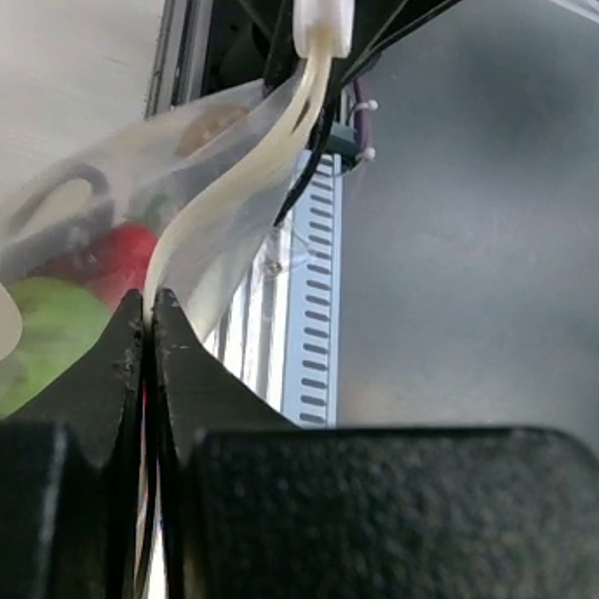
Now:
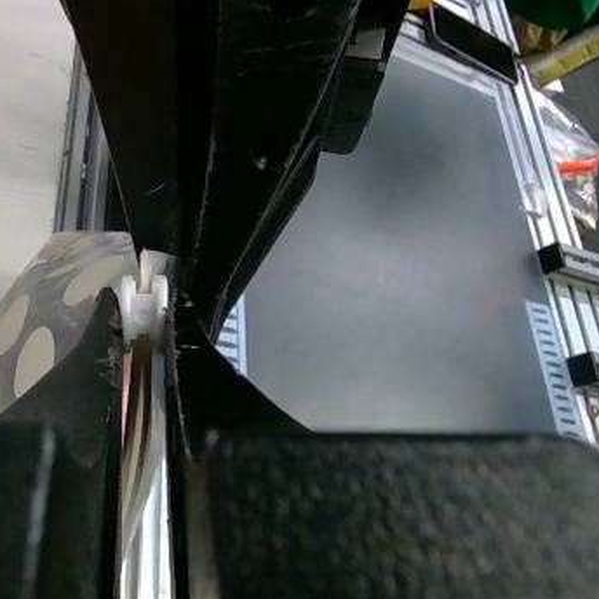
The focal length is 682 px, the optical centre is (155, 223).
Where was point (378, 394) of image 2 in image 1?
[485, 355]
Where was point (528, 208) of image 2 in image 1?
out of view
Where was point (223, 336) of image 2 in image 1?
[316, 277]
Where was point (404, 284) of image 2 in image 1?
[522, 240]
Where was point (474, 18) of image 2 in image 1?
out of view
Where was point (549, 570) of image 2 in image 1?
on the gripper
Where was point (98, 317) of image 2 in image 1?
on the gripper
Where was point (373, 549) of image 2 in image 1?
on the gripper
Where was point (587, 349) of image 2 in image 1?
out of view
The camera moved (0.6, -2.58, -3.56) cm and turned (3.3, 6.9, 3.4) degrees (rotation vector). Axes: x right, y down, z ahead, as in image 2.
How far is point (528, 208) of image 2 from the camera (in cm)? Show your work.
In image 1: out of view, so can't triangulate
Estimated depth ≈ 77.0 cm
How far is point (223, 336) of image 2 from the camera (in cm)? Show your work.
In image 1: (316, 277)
Lens distortion: small
Without the rotation = (316, 277) rotated by (-3.3, -6.9, -3.4) degrees = (236, 308)
Parallax in y = 308 − 336 = -28 px
Pixels from centre = 308 − 223 = 85 px
Depth = (focal length × move down − pixels from centre × move ahead) / parallax = (682 × (-2.58) − 85 × (-3.56)) / (-28) = (-1759.56 − (-302.6)) / (-28) = -1456.96 / (-28) = 52.0 cm
